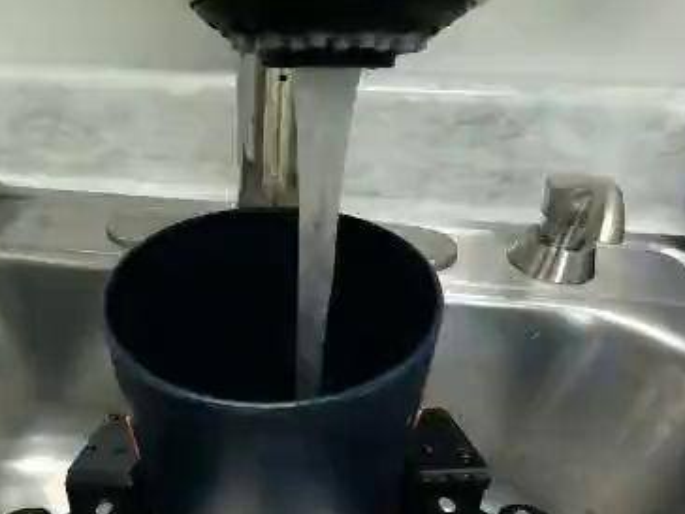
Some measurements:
Depth estimate for the short metal spout at pixel (567, 230), please.
Answer:
31.3 cm
Please compute the straight-line distance between the short metal spout at pixel (567, 230) and the surface at (522, 93).
Answer:
11.7 cm
From the camera, how far is the surface at (670, 418)?
Answer:
28.2 cm
Calculate the distance from the surface at (554, 488) to the surface at (670, 418).
Answer:
10.0 cm
